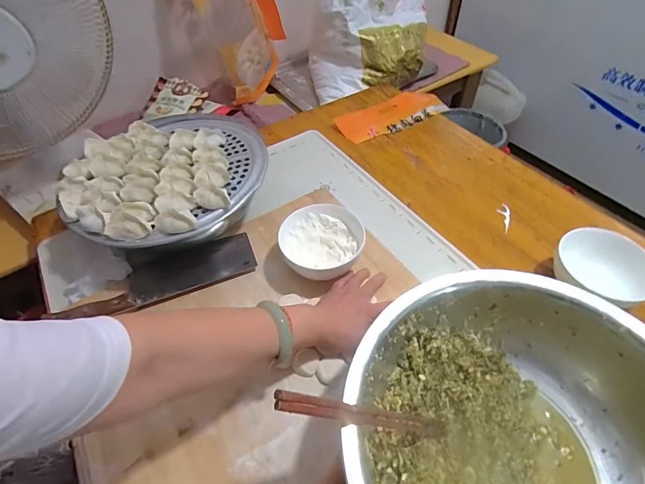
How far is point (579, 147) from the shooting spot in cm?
131.7

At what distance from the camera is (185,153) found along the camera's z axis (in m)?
0.63

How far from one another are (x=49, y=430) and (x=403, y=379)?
1.101 feet

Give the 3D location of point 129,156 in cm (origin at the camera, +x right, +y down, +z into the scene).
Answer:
(-32.7, -14.5, 62.7)

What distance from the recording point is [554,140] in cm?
136.6

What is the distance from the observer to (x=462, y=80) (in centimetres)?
124.3

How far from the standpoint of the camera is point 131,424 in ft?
1.45

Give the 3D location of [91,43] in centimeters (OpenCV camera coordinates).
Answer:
(-45.0, -38.6, 72.1)

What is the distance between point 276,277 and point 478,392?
324 mm

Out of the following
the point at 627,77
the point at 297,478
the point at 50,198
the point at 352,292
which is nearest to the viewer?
the point at 297,478

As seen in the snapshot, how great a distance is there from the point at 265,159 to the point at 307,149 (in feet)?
0.67

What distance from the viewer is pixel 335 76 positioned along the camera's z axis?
3.429 feet

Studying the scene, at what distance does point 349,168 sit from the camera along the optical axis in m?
0.78

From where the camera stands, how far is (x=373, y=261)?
59.7 centimetres

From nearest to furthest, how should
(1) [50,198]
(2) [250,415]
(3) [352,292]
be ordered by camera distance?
(2) [250,415] < (3) [352,292] < (1) [50,198]

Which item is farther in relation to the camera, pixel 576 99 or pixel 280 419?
pixel 576 99

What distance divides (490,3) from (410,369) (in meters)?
1.44

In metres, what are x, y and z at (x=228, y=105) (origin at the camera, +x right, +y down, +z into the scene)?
(-0.271, -0.393, 1.063)

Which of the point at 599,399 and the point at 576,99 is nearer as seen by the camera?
the point at 599,399

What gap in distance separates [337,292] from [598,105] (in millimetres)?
1267

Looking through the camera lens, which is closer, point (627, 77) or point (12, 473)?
point (12, 473)

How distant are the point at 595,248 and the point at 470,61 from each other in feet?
2.95

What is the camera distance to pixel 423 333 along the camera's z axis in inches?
17.60
